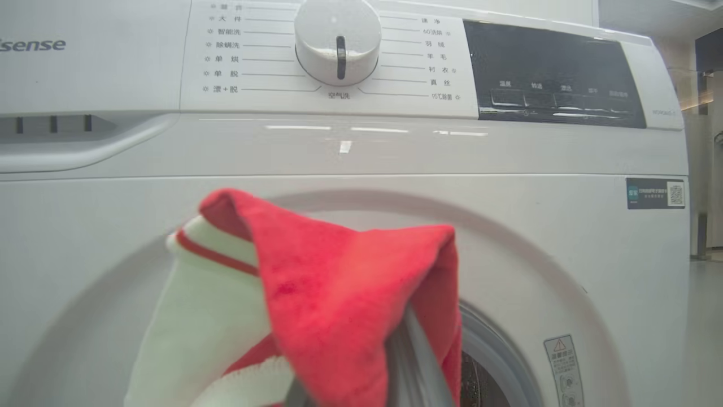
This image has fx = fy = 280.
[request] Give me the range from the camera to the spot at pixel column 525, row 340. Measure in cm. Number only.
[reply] 20.7
